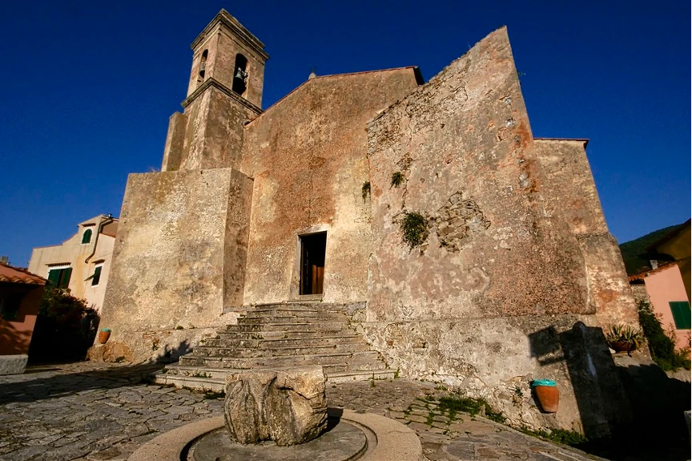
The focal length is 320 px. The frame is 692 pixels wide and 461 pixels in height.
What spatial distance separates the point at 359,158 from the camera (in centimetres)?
1052

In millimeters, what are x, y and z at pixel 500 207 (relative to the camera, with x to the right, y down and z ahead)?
(2778, -419, 5785)

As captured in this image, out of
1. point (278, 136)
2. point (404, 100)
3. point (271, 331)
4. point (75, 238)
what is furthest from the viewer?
point (75, 238)

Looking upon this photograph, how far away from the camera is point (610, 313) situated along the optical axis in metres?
7.79

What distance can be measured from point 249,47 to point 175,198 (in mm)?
8802

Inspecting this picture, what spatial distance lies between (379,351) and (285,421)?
447 centimetres

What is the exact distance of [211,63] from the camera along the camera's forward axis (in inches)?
537

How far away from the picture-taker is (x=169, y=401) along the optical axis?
188 inches

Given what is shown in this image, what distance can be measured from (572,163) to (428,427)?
8876 mm

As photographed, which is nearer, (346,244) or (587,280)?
(587,280)

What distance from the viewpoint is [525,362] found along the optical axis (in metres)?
4.84

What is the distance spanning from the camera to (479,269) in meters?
5.85

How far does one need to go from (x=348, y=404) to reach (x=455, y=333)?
8.04ft

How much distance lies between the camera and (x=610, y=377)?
431 cm

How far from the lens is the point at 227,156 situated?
12859mm

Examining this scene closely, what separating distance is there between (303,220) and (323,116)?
12.7ft

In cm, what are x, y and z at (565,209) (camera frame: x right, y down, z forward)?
(621, -59, 907)

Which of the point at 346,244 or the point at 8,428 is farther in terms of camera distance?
the point at 346,244

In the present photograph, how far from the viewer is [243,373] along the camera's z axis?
312cm

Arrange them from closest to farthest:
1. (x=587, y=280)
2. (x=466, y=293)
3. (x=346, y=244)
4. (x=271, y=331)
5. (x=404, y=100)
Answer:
(x=587, y=280), (x=466, y=293), (x=271, y=331), (x=404, y=100), (x=346, y=244)

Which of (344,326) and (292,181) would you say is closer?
(344,326)

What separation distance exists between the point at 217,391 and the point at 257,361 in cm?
82

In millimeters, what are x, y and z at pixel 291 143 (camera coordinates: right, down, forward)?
(-2026, -3272, 12031)
